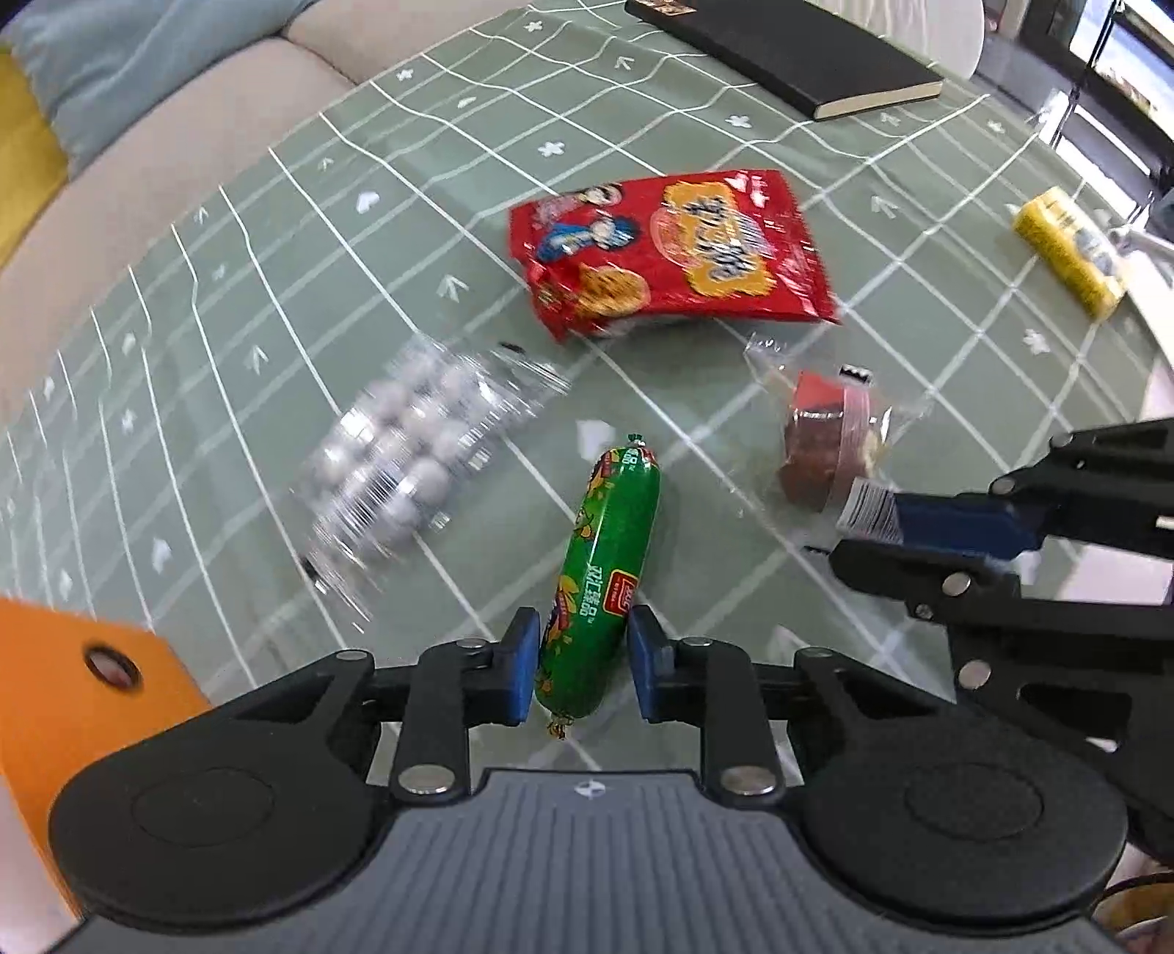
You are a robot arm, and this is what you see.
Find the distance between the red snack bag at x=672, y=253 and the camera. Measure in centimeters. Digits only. 18.5
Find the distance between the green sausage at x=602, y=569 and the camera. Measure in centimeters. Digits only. 14.7
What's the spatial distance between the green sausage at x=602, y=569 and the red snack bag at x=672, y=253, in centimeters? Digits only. 11.7
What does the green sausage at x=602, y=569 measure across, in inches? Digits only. 0.8
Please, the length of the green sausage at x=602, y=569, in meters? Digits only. 0.098
